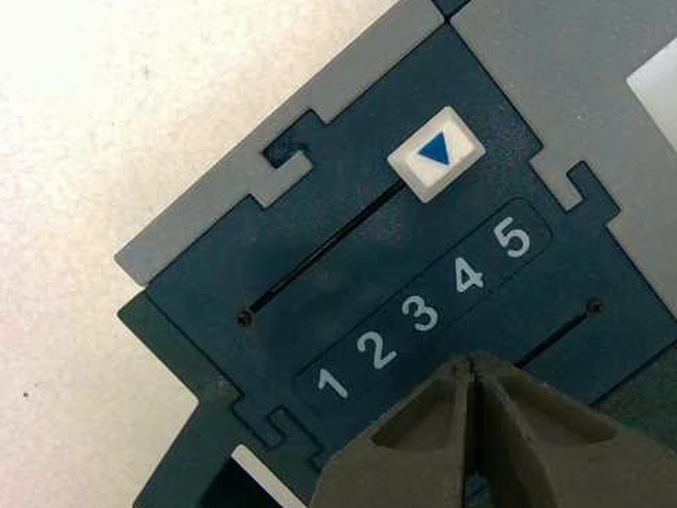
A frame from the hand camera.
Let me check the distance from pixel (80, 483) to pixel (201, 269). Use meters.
0.169
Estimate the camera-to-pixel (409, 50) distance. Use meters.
0.140
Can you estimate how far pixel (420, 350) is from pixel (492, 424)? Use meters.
0.042
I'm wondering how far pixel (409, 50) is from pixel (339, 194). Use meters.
0.037
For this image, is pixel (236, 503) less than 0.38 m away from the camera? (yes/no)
Yes
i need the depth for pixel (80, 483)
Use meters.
0.272
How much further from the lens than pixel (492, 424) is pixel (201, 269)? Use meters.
0.043
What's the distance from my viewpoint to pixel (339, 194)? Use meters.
0.147
